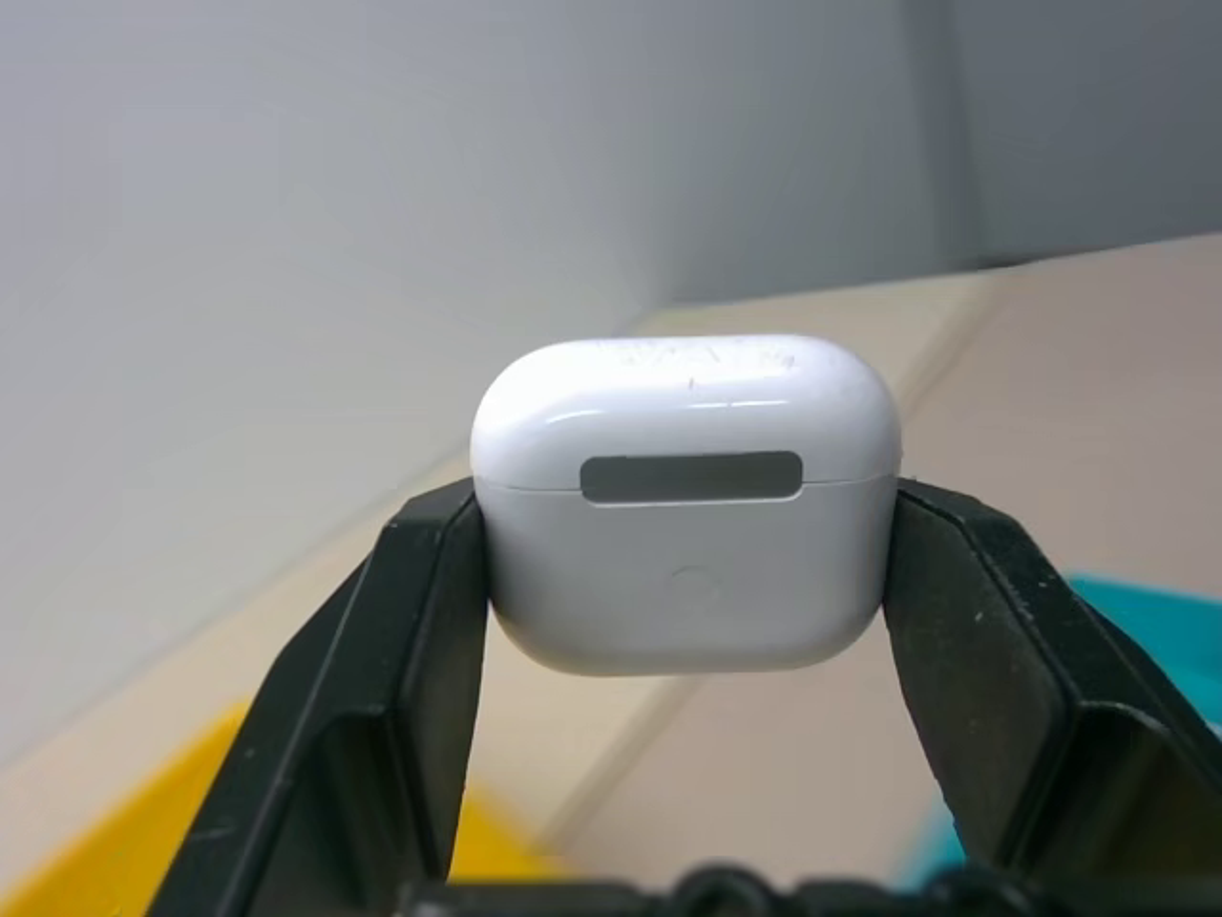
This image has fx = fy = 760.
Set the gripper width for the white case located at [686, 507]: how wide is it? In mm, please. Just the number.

47

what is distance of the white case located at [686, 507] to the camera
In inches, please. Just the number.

3.3

